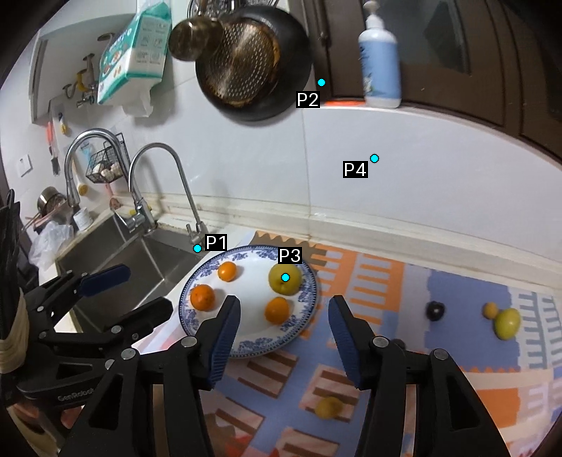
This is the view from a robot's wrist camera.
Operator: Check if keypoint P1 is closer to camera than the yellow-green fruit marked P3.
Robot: no
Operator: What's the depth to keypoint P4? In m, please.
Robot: roughly 0.303 m
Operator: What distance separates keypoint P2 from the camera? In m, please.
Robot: roughly 0.312 m
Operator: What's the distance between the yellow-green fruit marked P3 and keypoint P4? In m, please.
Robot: roughly 0.228 m
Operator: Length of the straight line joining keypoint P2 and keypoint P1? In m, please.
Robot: roughly 0.442 m
